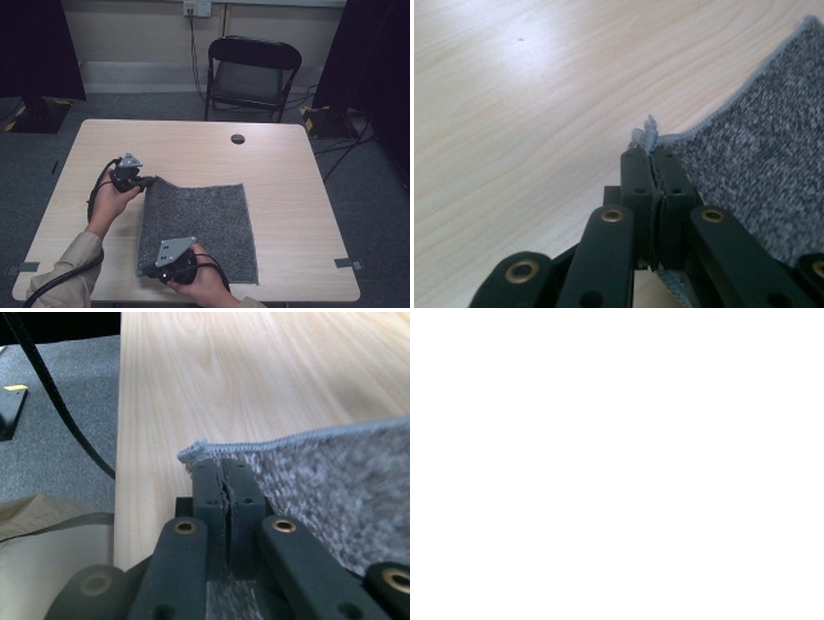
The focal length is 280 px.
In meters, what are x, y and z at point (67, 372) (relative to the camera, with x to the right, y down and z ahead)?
(-0.680, -0.459, 1.343)

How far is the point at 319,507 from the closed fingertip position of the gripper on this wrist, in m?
0.06

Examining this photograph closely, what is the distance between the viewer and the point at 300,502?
0.14 metres

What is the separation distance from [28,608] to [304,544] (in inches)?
7.18

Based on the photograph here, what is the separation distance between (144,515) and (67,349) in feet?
5.37

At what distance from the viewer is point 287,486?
0.498ft

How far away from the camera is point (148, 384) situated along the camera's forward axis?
0.21 meters

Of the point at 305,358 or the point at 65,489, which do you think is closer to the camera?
the point at 305,358

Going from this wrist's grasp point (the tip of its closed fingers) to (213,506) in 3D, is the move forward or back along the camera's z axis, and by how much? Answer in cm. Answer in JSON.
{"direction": "back", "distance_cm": 3.4}

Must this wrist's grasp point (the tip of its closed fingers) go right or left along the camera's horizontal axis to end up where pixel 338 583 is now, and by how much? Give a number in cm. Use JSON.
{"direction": "right", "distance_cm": 2.1}

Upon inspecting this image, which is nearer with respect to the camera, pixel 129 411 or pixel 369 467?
pixel 369 467

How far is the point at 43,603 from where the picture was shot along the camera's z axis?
0.17 m

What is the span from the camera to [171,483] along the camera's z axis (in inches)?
6.25

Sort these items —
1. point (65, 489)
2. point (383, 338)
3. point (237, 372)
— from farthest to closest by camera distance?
point (65, 489), point (383, 338), point (237, 372)

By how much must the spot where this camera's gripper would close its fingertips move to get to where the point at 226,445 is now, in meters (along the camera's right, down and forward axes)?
(0.008, -0.018, 0.055)

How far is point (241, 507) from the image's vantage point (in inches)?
3.16

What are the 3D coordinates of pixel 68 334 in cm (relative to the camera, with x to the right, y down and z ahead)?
(-61.4, -59.1, 122.1)

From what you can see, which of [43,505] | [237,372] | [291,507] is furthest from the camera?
[43,505]

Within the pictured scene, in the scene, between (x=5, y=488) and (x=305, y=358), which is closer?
(x=305, y=358)

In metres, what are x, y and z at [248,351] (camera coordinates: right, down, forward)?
(0.037, -0.097, 0.236)

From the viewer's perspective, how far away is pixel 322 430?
0.573 feet

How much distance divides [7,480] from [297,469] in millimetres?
1119

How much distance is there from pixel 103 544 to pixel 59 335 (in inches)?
52.07

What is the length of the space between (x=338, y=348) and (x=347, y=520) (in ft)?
0.54

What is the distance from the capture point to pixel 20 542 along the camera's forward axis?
214 mm

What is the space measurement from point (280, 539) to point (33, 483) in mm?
1094

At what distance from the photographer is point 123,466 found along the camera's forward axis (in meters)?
0.17
